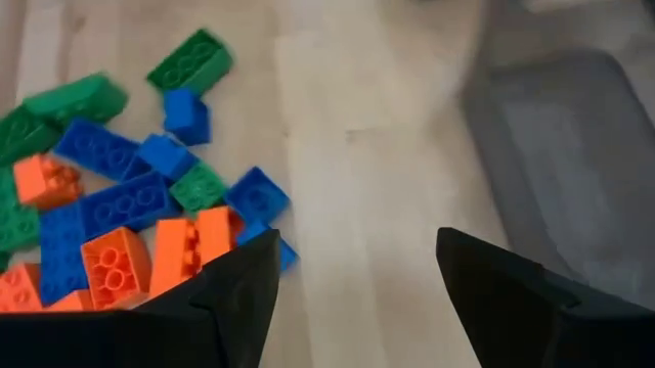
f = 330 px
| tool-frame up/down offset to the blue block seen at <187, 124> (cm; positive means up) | 1.5 |
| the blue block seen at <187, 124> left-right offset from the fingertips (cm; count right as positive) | -11.1 |
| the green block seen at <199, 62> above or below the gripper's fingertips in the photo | above |
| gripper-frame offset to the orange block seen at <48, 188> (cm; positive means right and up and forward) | (-20.7, -2.7, 11.8) |
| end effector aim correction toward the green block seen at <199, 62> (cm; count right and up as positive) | (-11.4, 5.6) |
